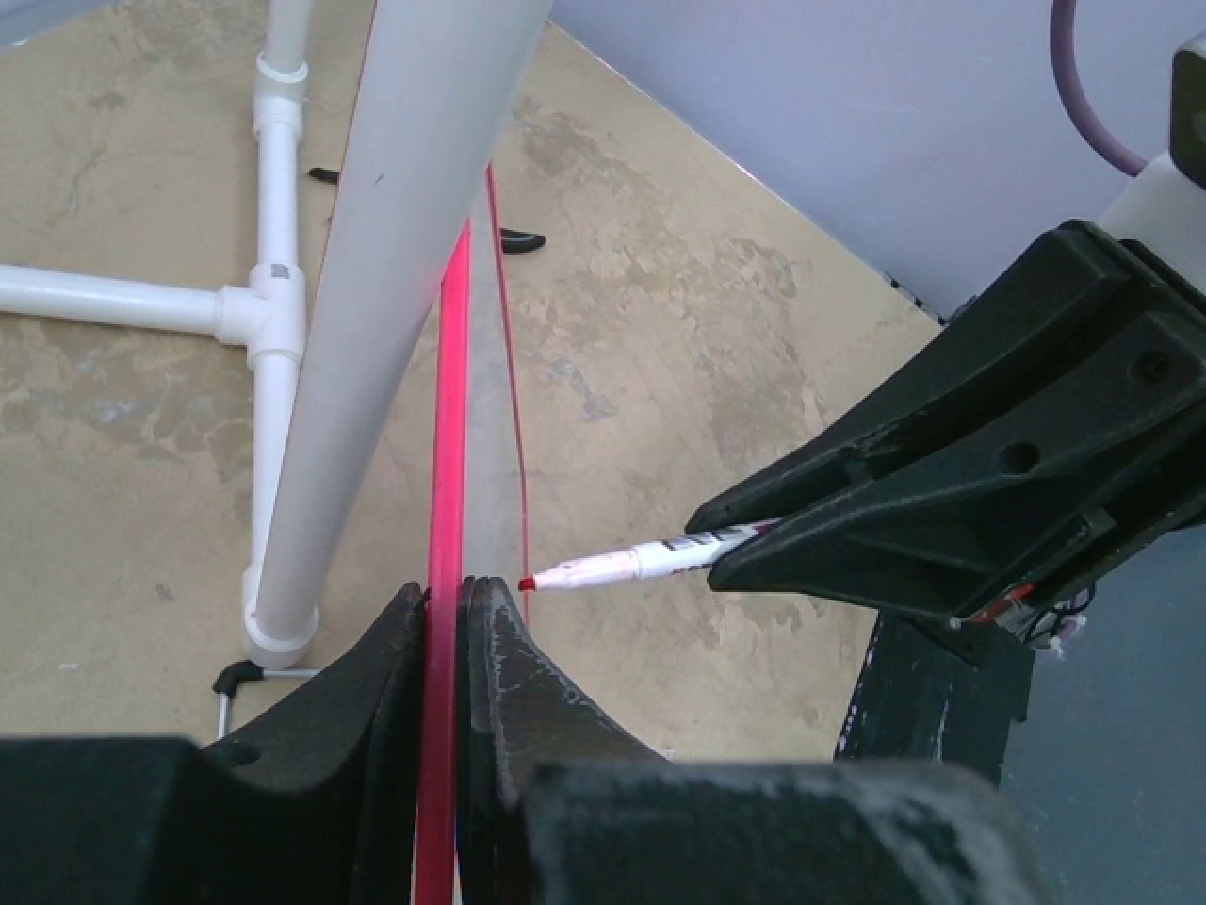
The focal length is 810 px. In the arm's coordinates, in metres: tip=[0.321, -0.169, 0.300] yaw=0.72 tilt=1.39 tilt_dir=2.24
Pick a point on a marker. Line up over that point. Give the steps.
Marker: at (660, 557)
Where the gripper would land: (290, 807)
Offset right in the image ≈ 0.068 m
Offset up in the image ≈ 0.035 m
Image right, in the arm's axes = (cos(yaw), sin(yaw)) = (cos(0.72), sin(0.72)) = (0.752, 0.659)
Image up, in the arm's axes = (-sin(yaw), cos(yaw)) = (-0.659, 0.752)
Move = offset right × image right + offset up × image up = 0.068 × (0.752, 0.659) + 0.035 × (-0.659, 0.752) = (0.028, 0.071) m
New position = tip + move = (0.321, -0.169) + (0.028, 0.071) = (0.349, -0.098) m
Length of the move = √(0.028² + 0.071²) = 0.076 m
Lined up before moving (within 0.02 m)? 0.076 ≥ 0.02, so no
